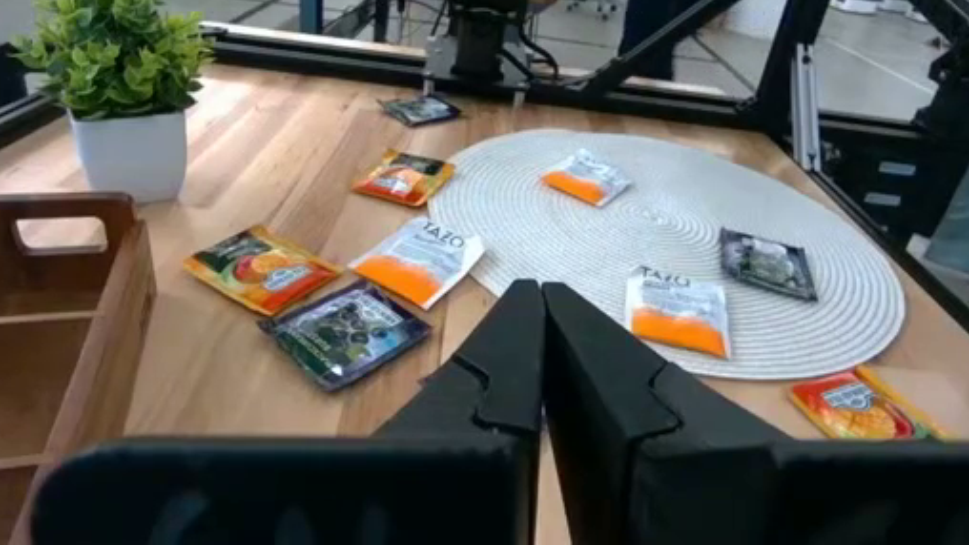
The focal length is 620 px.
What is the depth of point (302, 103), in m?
0.651
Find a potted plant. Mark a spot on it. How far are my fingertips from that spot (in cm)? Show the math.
Where the fingertips would meet: at (550, 315), depth ≈ 11.0 cm
Potted plant: at (121, 56), depth ≈ 39.1 cm
Forward = object depth − fingertip depth = 39.1 − 11.0 = 28.1 cm
Right of the fingertips ≈ -24.7 cm
Down from the fingertips ≈ -11.5 cm
Distance = √(forward² + right² + down²) = √(28.1² + (-24.7)² + (-11.5)²) = 39.1 cm
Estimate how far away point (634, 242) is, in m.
0.468
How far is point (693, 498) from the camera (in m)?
0.048
